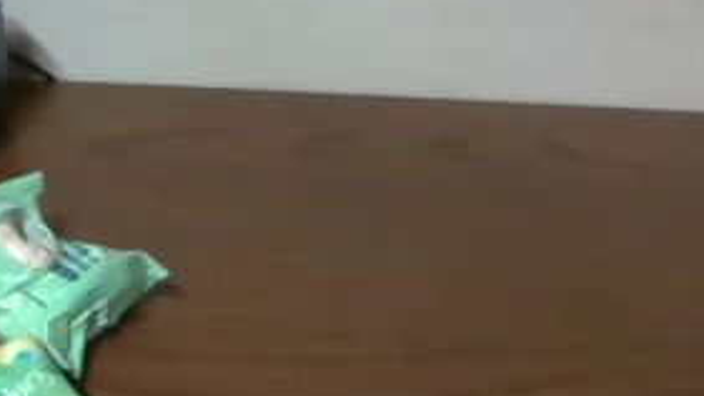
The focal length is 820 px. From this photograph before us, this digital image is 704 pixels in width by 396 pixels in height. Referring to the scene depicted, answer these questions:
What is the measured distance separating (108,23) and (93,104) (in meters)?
0.064

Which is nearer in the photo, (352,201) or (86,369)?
(86,369)

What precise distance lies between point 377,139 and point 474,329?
0.197 m

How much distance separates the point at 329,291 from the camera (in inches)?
15.66

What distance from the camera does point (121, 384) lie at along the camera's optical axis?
1.083 ft

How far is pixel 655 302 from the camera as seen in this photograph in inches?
16.17

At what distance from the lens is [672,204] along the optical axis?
19.59 inches

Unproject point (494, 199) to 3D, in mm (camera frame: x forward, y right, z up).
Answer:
(489, 82, -1)

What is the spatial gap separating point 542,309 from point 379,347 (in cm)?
8.6

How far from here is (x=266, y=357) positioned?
354 millimetres

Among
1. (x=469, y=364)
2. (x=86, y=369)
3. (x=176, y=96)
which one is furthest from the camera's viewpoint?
(x=176, y=96)

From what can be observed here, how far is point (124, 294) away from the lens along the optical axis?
34.7 centimetres

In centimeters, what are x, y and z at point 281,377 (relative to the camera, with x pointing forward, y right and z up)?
(34.4, -3.0, -7.6)

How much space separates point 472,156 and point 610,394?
214mm

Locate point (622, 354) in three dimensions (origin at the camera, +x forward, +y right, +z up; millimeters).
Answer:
(375, 119, -70)

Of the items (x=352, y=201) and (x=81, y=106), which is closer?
(x=352, y=201)

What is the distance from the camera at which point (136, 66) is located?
606 mm

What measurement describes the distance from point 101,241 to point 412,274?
0.534ft

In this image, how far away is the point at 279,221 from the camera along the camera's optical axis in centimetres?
44.9

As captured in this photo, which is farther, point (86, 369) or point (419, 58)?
point (419, 58)

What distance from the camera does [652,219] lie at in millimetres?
481

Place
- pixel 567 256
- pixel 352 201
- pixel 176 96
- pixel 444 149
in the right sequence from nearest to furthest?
pixel 567 256
pixel 352 201
pixel 444 149
pixel 176 96

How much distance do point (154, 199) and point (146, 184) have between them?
0.018 m
